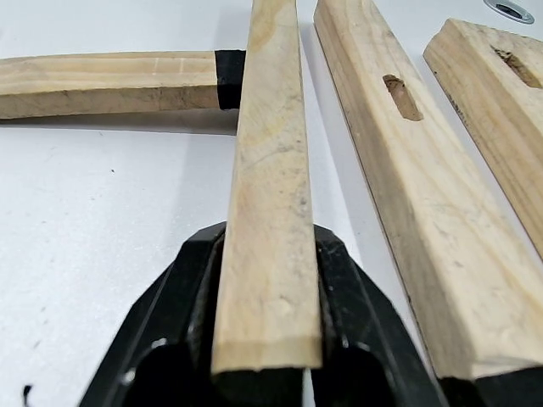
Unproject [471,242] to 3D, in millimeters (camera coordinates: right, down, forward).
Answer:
(59, 7, 77)

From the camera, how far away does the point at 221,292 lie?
0.06m

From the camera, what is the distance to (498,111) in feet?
0.42

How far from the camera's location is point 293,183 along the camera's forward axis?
2.94 inches

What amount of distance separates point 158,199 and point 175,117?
0.05 metres

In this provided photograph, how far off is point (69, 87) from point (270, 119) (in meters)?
0.09

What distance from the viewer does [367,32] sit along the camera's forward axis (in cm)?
14.4

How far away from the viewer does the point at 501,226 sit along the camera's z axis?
0.263ft

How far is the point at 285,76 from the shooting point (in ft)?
0.35

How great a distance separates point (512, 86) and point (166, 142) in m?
0.17

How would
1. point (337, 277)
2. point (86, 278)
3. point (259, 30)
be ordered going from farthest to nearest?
1. point (259, 30)
2. point (86, 278)
3. point (337, 277)

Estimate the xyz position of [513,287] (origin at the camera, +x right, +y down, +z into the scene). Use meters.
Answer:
(0.065, 0.019, 0.069)

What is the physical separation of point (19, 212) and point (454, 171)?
0.16 meters

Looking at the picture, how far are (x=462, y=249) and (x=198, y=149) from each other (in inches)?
4.33

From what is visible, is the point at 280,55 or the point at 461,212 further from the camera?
the point at 280,55

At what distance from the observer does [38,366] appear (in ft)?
0.25

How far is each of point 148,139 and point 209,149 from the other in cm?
2.9

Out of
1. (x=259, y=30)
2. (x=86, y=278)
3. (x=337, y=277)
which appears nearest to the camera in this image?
(x=337, y=277)

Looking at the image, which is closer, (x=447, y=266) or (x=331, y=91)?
(x=447, y=266)

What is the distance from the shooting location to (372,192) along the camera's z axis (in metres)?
0.11

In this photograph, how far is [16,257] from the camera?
90 millimetres

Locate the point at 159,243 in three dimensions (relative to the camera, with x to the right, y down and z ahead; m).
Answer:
(-0.043, 0.010, 0.098)
